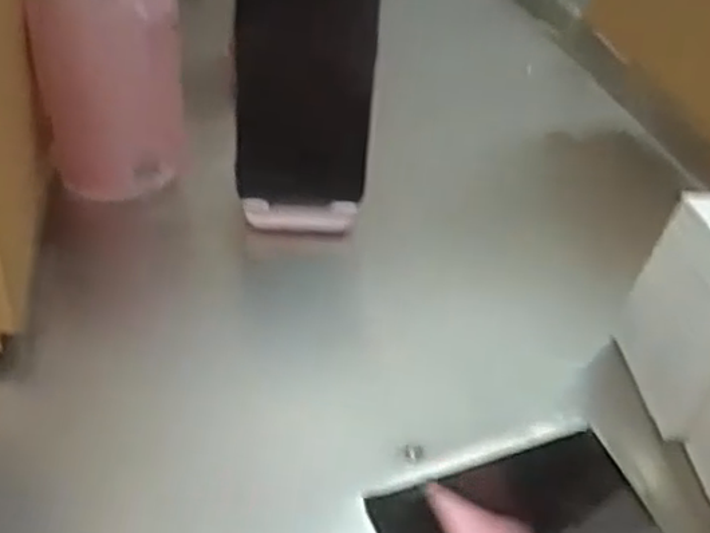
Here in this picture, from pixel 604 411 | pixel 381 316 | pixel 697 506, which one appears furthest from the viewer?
pixel 381 316

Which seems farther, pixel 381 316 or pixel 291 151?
pixel 381 316

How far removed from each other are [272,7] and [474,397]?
35.9cm

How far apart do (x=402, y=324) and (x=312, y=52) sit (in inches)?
11.42

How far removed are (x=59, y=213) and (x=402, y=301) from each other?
0.949 feet

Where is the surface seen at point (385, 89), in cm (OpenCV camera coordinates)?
(2.2, -14.1, 66.9)

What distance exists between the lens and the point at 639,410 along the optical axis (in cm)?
44.5

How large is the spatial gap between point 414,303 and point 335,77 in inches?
10.55

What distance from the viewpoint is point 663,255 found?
41.1cm

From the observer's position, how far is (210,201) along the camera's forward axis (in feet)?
1.826

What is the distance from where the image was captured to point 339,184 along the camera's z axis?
0.491m

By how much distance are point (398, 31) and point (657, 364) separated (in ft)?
1.135

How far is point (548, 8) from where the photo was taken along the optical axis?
681mm

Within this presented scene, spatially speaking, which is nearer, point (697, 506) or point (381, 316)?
point (697, 506)

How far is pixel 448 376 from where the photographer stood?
0.680 meters

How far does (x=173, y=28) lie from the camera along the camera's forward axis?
17.93 inches

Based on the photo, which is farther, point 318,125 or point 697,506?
point 318,125

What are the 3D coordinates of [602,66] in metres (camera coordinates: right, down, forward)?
(0.183, -0.150, 0.641)

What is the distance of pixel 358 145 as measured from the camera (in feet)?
1.574

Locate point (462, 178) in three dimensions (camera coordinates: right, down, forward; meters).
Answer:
(0.083, -0.070, 0.670)

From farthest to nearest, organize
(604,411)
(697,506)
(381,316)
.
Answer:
(381,316), (604,411), (697,506)

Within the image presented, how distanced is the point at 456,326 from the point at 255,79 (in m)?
0.299

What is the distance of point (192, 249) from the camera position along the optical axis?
57.4cm
